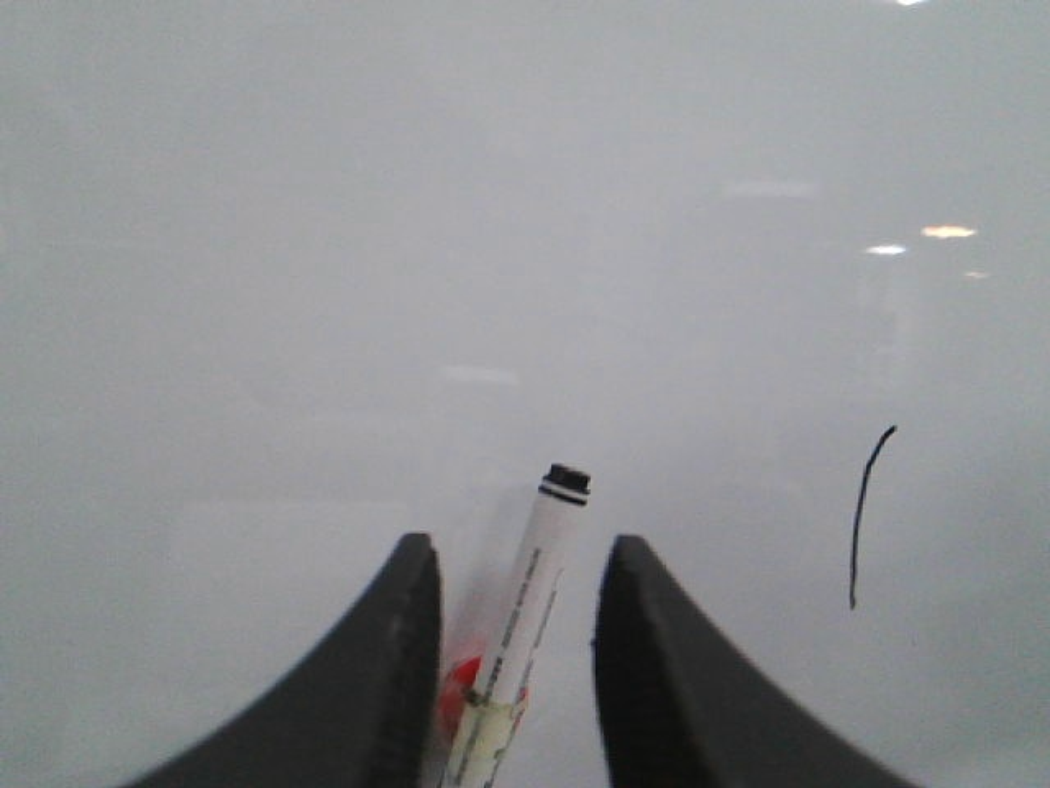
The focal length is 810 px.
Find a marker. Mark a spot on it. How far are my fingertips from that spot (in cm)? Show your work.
Where the fingertips would meet: pixel (523, 591), depth ≈ 11.6 cm
Marker: pixel (497, 696), depth ≈ 23.2 cm
Ahead = object depth - fingertip depth = 23.2 - 11.6 = 11.6 cm
Right of the fingertips ≈ -0.8 cm
Down from the fingertips ≈ 6.3 cm
Straight-line distance = sqrt(ahead^2 + right^2 + down^2) = sqrt(11.6^2 + (-0.8)^2 + 6.3^2) = 13.2 cm
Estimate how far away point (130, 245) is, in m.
0.20
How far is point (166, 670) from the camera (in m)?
0.21
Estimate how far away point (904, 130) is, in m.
0.32
